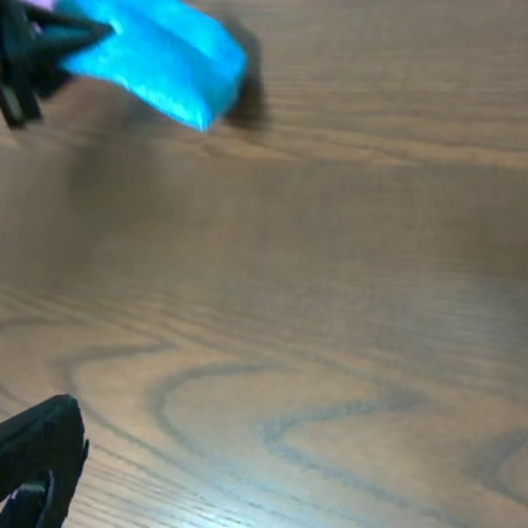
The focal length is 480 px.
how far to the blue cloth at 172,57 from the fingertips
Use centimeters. 37.0
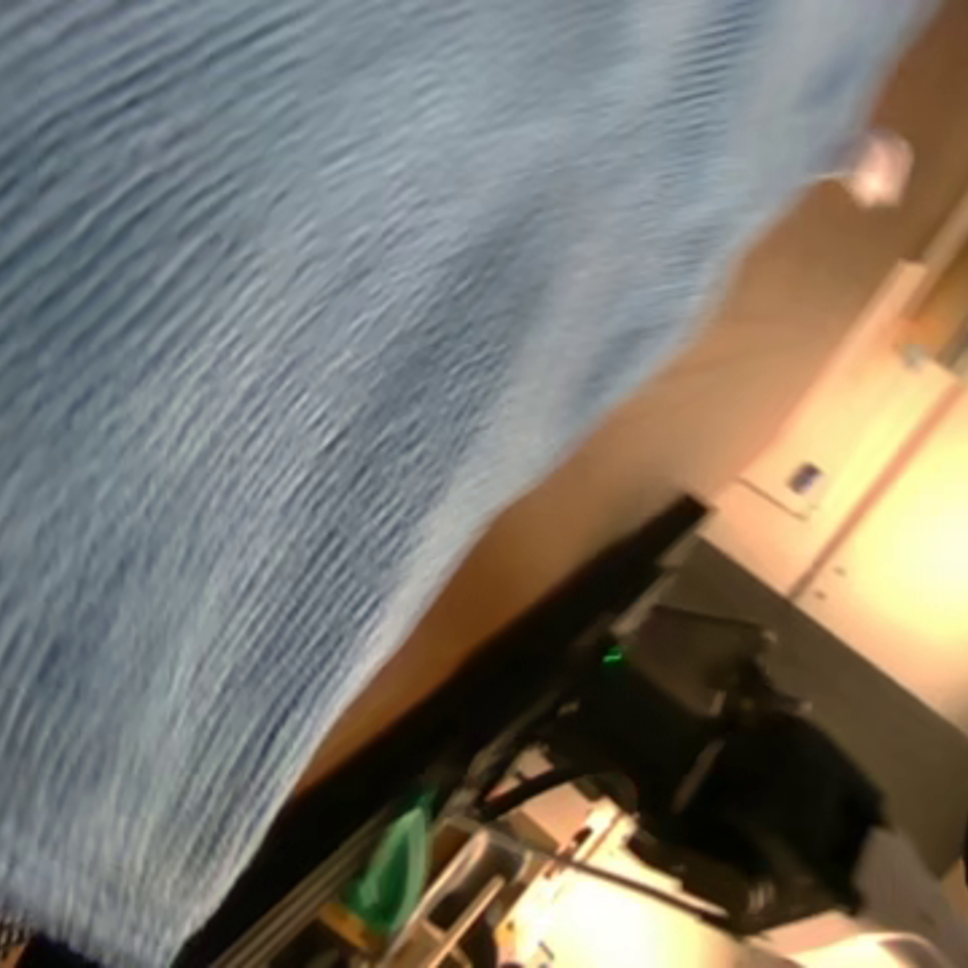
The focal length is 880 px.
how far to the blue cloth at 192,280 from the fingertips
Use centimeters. 7.0
